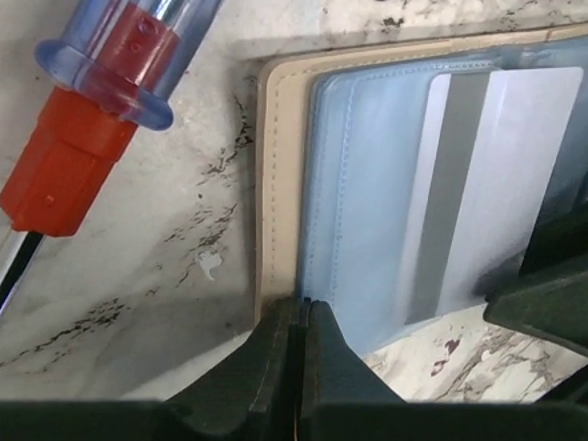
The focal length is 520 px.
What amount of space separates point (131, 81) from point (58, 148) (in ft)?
0.053

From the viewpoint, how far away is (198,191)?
124 mm

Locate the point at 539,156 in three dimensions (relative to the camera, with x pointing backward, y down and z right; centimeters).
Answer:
(-17.3, -2.2, 8.3)

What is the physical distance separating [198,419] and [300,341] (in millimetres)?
43

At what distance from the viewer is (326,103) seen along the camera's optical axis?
0.122 m

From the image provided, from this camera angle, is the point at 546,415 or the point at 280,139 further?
the point at 280,139

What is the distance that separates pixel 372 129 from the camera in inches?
5.20

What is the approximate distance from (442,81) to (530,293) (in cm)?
7.8

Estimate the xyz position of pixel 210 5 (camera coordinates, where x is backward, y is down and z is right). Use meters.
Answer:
(-0.092, -0.037, -0.014)

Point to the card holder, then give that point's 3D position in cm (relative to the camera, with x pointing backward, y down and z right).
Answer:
(362, 187), at (-13.9, -0.9, 1.8)

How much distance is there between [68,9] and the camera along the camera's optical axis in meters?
0.096

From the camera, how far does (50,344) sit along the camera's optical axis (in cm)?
11.9

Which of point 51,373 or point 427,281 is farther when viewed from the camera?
point 427,281

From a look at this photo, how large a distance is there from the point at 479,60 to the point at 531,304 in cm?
8.1

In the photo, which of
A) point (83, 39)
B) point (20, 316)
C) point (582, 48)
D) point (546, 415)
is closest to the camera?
point (546, 415)

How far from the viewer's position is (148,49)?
8.7 centimetres

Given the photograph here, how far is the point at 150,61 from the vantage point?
88 mm

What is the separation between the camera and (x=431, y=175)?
0.495ft
